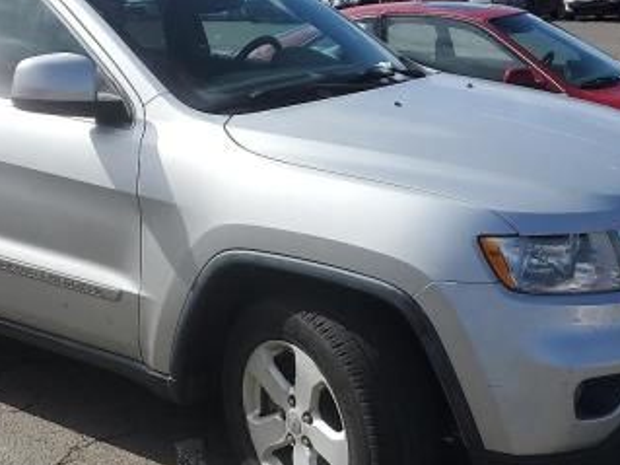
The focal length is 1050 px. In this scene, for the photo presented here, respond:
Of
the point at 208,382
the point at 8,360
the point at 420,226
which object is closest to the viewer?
the point at 420,226

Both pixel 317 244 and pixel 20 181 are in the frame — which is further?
pixel 20 181

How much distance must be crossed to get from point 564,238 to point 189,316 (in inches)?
45.9

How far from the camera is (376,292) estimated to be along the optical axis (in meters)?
2.89

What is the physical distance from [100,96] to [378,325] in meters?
1.24

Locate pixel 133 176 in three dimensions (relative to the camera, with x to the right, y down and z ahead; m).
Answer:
(-0.57, -0.18, 3.39)

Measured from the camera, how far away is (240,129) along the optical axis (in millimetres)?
3304

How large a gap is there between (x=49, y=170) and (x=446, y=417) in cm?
157

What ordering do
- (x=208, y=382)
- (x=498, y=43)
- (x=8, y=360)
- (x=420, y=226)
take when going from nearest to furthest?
(x=420, y=226) < (x=208, y=382) < (x=8, y=360) < (x=498, y=43)

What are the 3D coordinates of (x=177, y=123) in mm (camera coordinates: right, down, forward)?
(-425, -350, 3370)

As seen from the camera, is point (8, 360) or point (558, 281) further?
point (8, 360)

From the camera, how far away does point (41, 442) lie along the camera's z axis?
13.1 ft

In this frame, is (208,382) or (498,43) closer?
(208,382)

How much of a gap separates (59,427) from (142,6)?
1672mm

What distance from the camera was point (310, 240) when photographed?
300 centimetres

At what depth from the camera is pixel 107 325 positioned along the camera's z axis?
3.57m

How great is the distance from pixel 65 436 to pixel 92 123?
1.28 meters

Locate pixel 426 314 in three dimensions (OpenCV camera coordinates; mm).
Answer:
(308, 217, 2845)

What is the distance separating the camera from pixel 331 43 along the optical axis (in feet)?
14.0

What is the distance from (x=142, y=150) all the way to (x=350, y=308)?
88 centimetres

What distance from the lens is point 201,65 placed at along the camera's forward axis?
12.2 feet

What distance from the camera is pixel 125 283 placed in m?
3.48

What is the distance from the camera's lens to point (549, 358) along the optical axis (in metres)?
2.79
